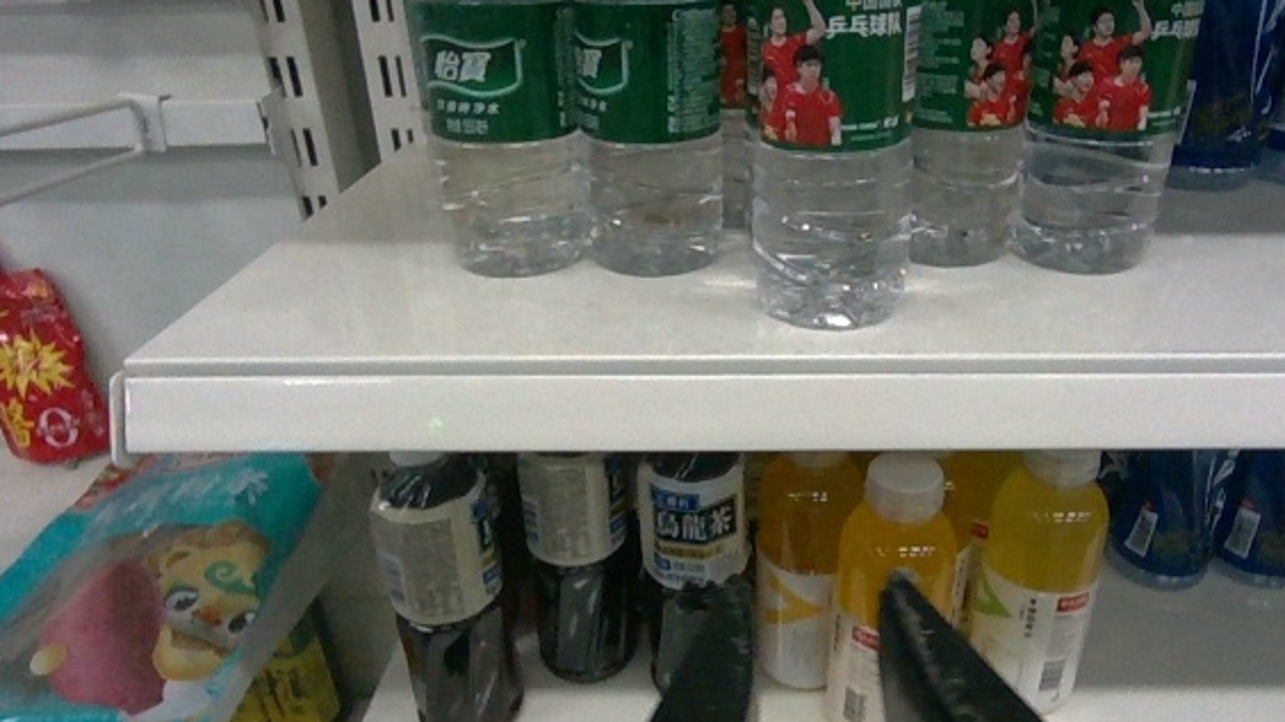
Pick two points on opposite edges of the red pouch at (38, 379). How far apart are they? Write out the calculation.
Real size ≈ 15.2 cm
Edge pixels: (0, 275), (69, 460)
Apparent size = √((69 - 0)² + (460 - 275)²) = 197 px
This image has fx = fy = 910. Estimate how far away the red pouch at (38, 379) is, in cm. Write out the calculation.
Distance = focal length × real size / apparent size = 910 × 15.2 / 197 = 70.2 cm
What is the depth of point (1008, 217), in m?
0.43
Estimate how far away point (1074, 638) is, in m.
0.54
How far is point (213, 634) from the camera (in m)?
0.52
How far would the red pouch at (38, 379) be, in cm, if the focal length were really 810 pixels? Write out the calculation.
Distance = focal length × real size / apparent size = 810 × 15.2 / 197 = 62.5 cm
